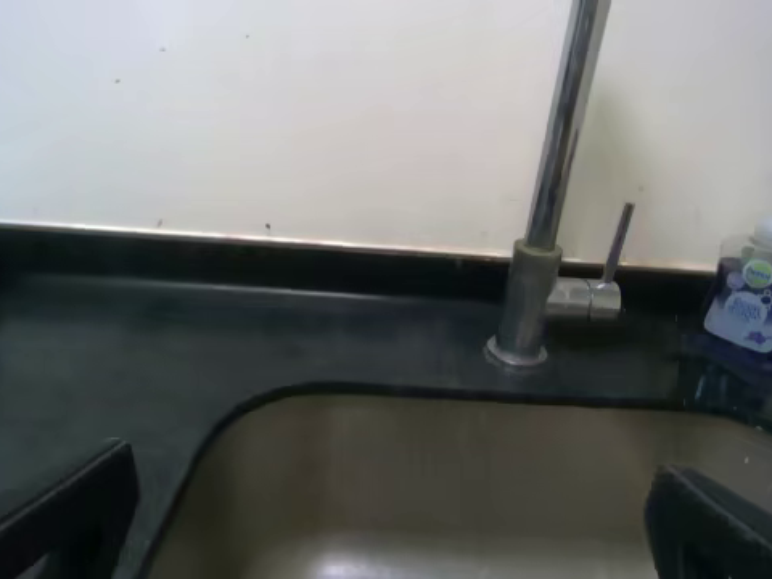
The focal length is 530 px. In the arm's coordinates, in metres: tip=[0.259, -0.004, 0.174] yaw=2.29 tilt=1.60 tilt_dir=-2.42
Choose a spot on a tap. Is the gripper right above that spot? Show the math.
Tap: at (547, 211)
Spot straight below the gripper: below the image
Error right in the image ≈ 0.105 m
Error up in the image ≈ 0.293 m
Image right, in the arm's axes = (cos(yaw), sin(yaw)) = (cos(2.29), sin(2.29)) = (-0.659, 0.752)
Image up, in the arm's axes = (-sin(yaw), cos(yaw)) = (-0.752, -0.659)
Move = error right × image right + error up × image up = 0.105 × (-0.659, 0.752) + 0.293 × (-0.752, -0.659) = (-0.290, -0.114) m
Goal = tip + move = (0.259, -0.004) + (-0.290, -0.114) = (-0.031, -0.118) m
Distance to move = √((-0.290)² + (-0.114)²) = 0.312 m
Lined up (within 0.02 m)? 0.312 ≥ 0.02, so no
